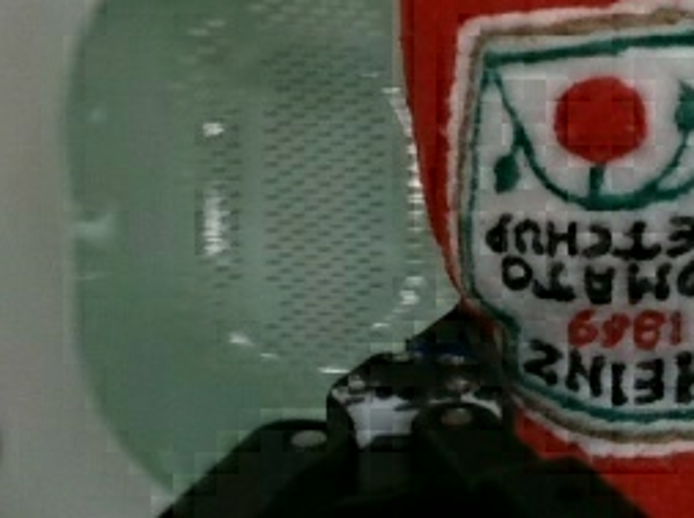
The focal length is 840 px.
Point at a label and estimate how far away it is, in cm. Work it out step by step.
Pixel: (618, 234)
Edge pixels: (572, 8), (661, 452)
Apparent size = √((661 - 572)² + (452 - 8)²) = 453 px
Physical size ≈ 6.7 cm
Depth = focal length · physical size / apparent size = 840 · 6.7 / 453 = 12.4 cm
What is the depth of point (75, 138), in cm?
38.8
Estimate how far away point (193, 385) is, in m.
0.377
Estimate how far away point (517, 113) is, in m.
0.119
